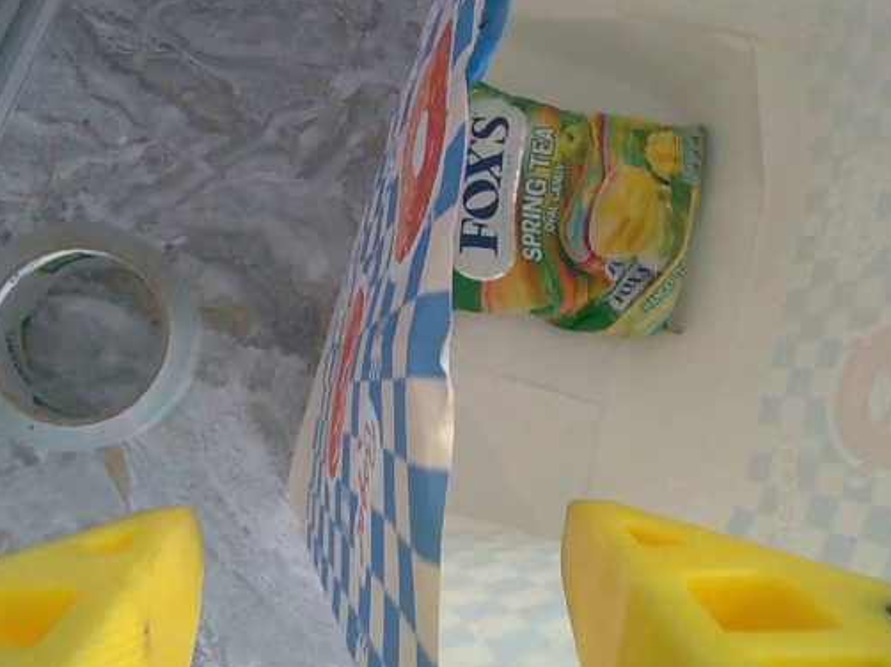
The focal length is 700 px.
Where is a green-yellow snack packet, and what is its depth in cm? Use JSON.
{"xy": [579, 203], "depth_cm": 35.9}
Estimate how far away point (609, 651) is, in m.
0.076
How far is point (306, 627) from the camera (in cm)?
34.4
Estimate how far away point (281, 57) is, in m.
0.388
